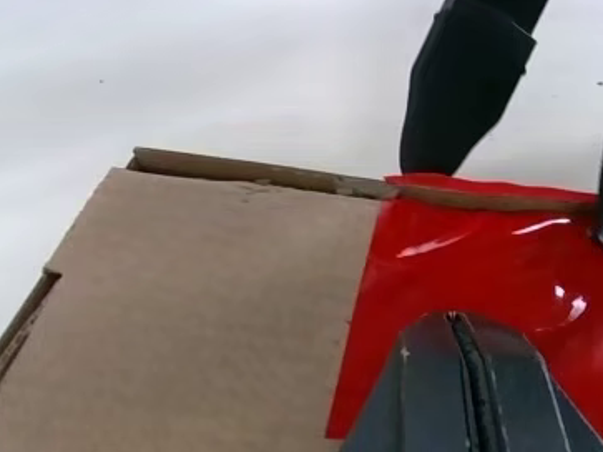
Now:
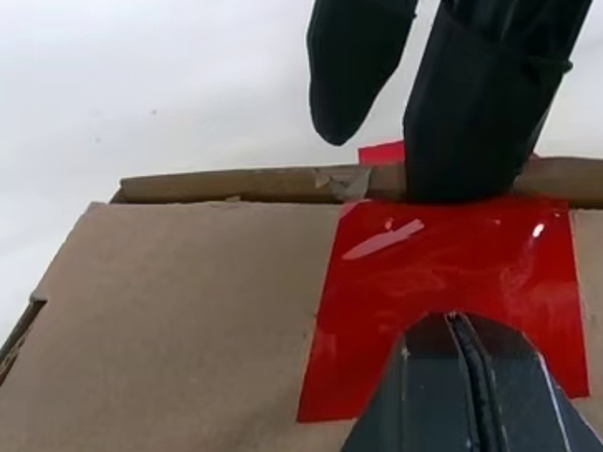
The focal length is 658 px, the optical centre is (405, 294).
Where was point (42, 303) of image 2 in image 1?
[56, 276]
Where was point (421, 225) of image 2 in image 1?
[458, 233]
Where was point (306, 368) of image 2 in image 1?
[342, 376]
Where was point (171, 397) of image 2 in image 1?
[201, 399]
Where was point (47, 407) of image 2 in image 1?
[64, 400]
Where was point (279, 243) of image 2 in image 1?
[310, 238]
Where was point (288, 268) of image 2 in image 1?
[320, 267]
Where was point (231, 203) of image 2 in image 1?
[261, 186]
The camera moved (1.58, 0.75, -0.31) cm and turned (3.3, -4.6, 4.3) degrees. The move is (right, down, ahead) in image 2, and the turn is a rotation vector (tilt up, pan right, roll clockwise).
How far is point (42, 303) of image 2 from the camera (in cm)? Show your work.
In image 1: (56, 276)
Lens distortion: small
Without the rotation = (56, 276) rotated by (-3.3, 4.6, -4.3) degrees = (122, 337)
Disparity in x = 122 - 42 = 80 px
Pixels from centre = 122 - 405 = -283 px
Depth = (focal length * move right - pixels from centre * move ahead) / disparity = (658 * 1.58 - (-283) * (-0.31)) / 80 = (1039.64 - 87.73) / 80 = 951.91 / 80 = 11.9 cm
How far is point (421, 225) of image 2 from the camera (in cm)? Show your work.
In image 1: (458, 233)
Lens distortion: small
Without the rotation = (458, 233) rotated by (-3.3, 4.6, -4.3) degrees = (508, 265)
Disparity in x = 508 - 421 = 87 px
Pixels from centre = 508 - 405 = 103 px
Depth = (focal length * move right - pixels from centre * move ahead) / disparity = (658 * 1.58 - 103 * (-0.31)) / 87 = (1039.64 - (-31.93)) / 87 = 1071.57 / 87 = 12.3 cm
